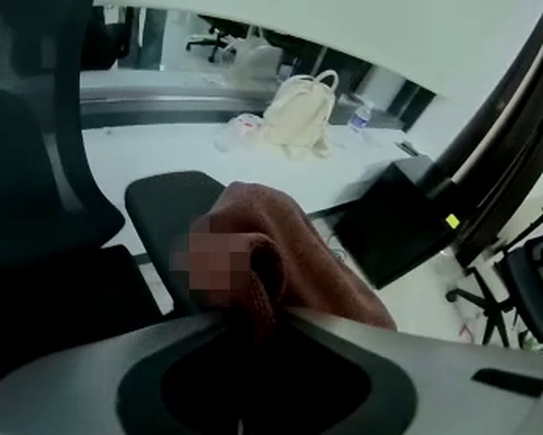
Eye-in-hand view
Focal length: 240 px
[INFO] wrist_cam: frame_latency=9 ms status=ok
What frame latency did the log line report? 9 ms
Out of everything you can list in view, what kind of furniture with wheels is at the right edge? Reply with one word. Chair
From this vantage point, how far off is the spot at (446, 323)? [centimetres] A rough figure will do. 115 cm
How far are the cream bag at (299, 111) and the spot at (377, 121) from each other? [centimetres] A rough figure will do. 86 cm
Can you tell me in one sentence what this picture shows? It shows a tilted view of an office-like room, with a reddish-brown cloth near the gripper, dark chairs, and a pale bag and a bottle on a white surface behind.
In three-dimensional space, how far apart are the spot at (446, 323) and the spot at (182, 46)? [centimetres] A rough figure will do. 321 cm
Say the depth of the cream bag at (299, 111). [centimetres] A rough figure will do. 70 cm
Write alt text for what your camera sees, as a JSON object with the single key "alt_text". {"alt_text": "A reddish-brown cloth in front of a dark chair, with a white table behind it in an office-like room"}
